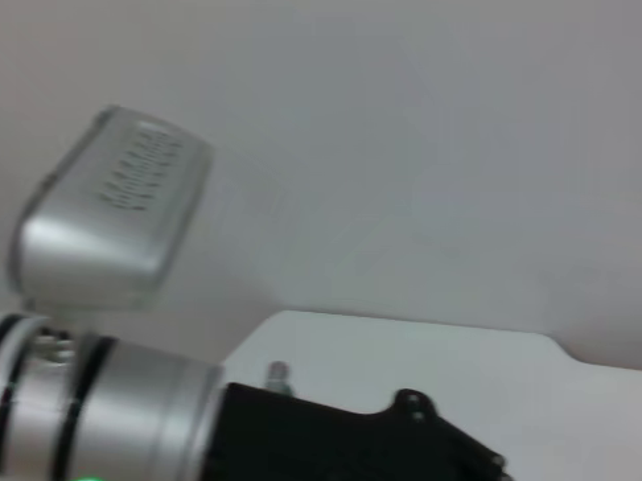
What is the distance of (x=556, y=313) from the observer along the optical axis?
57.8 centimetres

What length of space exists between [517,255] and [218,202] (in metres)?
0.350

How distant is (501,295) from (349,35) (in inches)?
8.95

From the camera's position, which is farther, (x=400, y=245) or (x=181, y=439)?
(x=400, y=245)

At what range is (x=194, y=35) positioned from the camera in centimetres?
64.1

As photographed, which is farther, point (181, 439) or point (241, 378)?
point (241, 378)

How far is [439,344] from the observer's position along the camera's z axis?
2.206 ft

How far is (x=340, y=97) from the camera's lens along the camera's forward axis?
22.67 inches

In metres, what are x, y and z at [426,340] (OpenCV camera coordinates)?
(0.091, 0.086, 0.689)

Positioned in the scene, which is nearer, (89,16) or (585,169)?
(585,169)

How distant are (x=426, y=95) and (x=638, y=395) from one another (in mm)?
232

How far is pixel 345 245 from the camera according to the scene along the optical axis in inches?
27.90

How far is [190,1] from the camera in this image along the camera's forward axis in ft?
2.022

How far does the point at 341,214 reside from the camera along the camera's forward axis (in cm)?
67.9

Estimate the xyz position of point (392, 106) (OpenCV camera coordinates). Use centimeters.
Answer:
(4.9, -9.1, 54.5)

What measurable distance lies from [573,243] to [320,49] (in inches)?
8.44

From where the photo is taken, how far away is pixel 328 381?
0.720 m

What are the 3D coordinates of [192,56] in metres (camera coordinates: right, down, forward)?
(-0.106, -0.152, 0.664)

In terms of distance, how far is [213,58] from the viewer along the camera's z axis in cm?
64.7

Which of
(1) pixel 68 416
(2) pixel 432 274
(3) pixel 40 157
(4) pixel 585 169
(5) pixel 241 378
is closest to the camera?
(1) pixel 68 416

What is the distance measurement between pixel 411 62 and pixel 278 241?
1.044 feet

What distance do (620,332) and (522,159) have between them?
0.144 m

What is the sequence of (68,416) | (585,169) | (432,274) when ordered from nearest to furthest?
(68,416), (585,169), (432,274)
